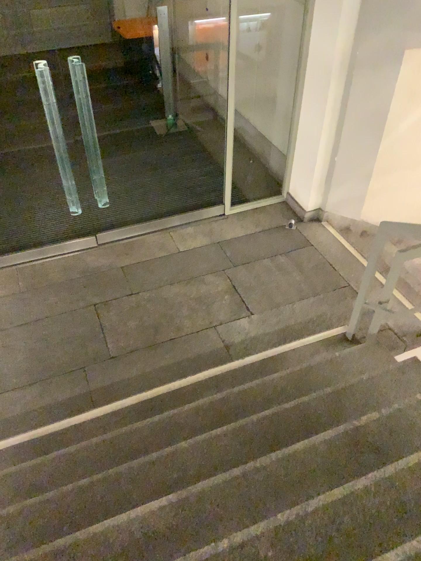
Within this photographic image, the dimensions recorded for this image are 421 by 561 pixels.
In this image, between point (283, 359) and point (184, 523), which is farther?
point (283, 359)

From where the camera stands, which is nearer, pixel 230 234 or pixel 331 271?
pixel 331 271

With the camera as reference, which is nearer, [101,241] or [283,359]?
[283,359]

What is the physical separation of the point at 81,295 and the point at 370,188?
117 inches

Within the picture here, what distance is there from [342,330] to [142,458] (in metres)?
1.64

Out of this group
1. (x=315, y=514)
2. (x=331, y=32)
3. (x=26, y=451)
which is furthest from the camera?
(x=331, y=32)

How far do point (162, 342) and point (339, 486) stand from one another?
5.82ft

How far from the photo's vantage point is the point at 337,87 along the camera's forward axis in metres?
3.59

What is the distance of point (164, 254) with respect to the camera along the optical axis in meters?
4.06

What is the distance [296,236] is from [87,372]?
221cm

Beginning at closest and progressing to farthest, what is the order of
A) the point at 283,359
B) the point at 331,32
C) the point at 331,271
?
the point at 283,359, the point at 331,32, the point at 331,271

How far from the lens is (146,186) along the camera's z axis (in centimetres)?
492

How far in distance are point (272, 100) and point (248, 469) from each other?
12.5 ft

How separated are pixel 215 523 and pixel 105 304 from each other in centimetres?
212

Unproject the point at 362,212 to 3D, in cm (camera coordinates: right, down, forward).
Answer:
(153, -62, 467)

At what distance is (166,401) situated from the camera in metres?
2.75

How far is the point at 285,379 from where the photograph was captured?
275 centimetres

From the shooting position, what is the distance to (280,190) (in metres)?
4.80

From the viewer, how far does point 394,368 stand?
267cm

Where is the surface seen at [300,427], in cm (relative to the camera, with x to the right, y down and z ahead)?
(44, 75, 227)

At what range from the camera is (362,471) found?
195 cm

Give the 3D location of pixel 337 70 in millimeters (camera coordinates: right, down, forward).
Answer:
(967, -1544, 3508)

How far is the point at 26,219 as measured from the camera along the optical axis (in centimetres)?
442
